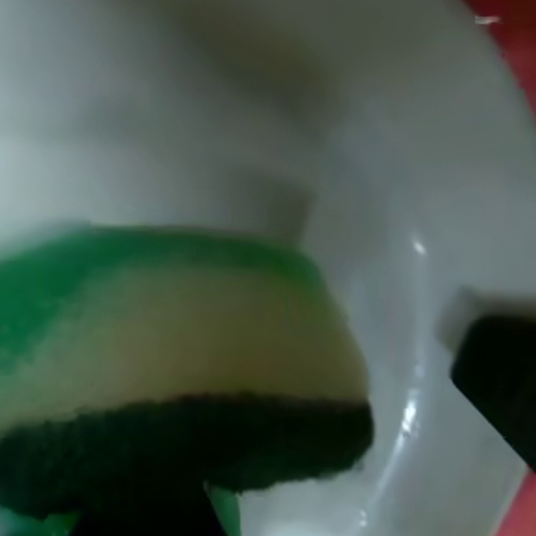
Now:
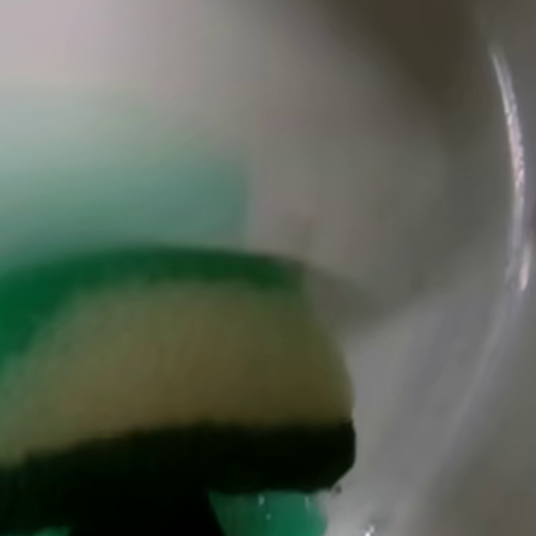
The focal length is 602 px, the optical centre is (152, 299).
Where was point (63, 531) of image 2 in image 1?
on the gripper
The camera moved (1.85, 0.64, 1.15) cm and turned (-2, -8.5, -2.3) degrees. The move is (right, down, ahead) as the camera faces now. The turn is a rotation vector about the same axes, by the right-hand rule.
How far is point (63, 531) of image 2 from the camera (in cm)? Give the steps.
Match in image 1: it moves with the camera, so can't triangulate
Depth ≈ 7.3 cm
